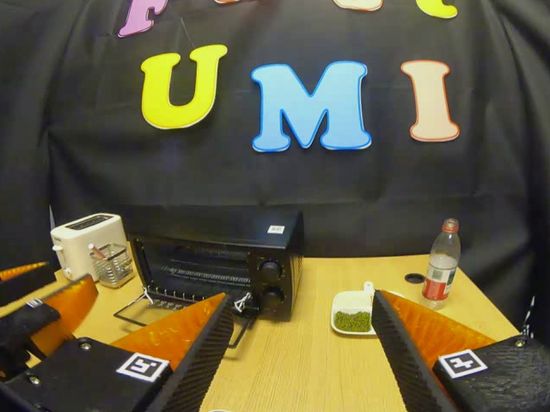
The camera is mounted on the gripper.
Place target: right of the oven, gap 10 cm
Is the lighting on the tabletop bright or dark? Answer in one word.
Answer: Bright
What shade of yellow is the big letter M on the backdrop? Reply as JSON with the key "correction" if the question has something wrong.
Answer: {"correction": "The letter M is blue, not yellow."}
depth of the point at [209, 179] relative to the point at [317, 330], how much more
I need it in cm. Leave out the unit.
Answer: 36.0
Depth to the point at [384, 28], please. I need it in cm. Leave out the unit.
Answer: 64.3
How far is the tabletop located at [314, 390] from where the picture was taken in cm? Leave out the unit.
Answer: 30.9
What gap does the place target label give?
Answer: The label gives a gap of 10 cm.
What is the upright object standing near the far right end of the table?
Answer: It is a clear plastic bottle.
